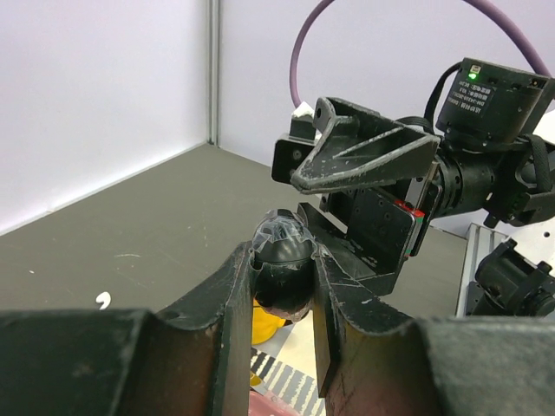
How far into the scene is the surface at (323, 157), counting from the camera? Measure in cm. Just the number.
17.3

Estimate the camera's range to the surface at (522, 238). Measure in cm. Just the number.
42.8

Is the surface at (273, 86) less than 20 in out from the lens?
no

